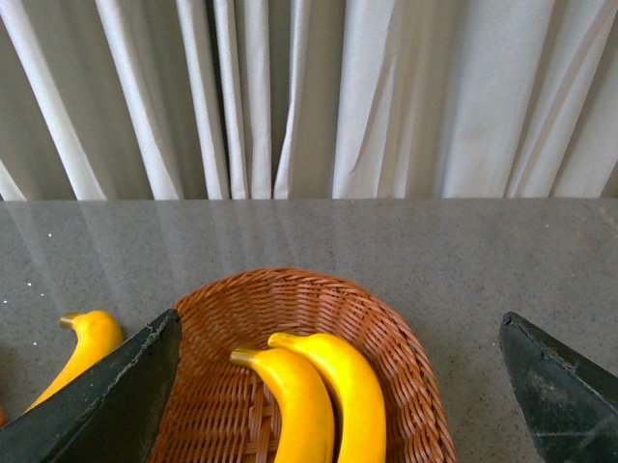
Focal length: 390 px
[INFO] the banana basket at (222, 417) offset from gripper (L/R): 0.08 metres to the left
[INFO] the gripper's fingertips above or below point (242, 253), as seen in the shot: Below
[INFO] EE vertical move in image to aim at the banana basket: Down
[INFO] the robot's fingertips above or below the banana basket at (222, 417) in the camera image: Above
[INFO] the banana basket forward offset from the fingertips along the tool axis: 0.12 metres
